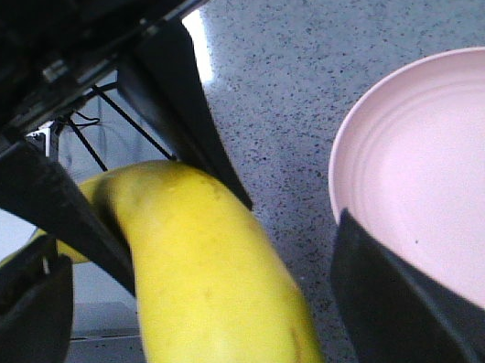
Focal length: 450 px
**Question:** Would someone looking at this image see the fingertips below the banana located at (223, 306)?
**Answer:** no

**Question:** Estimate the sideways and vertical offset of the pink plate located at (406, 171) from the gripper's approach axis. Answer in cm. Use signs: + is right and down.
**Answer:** (+14.1, +5.5)

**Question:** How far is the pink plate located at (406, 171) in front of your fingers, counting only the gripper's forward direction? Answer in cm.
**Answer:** 18.0

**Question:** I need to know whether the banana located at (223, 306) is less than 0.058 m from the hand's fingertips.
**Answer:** yes

